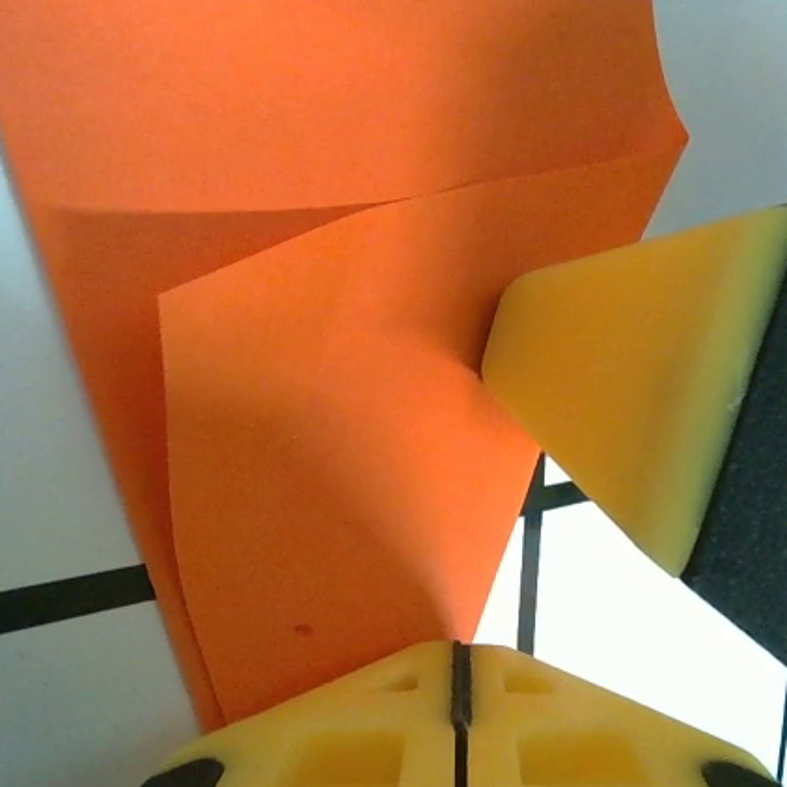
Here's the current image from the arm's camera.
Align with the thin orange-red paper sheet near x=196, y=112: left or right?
Left for the thin orange-red paper sheet near x=196, y=112.
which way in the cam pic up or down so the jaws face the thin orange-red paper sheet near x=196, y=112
Go up.
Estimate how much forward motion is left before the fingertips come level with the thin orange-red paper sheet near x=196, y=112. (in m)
Approximately 0.007 meters.
